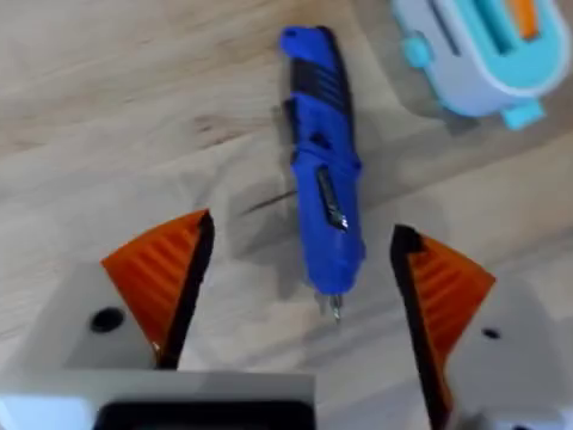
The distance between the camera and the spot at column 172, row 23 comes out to 35 centimeters.
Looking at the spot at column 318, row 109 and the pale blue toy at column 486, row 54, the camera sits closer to the pale blue toy at column 486, row 54.
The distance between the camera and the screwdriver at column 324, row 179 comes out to 32 centimeters.
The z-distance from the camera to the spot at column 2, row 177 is 35 centimeters.
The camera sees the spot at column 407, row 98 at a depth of 36 centimeters.
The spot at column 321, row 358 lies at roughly 36 centimeters from the camera.
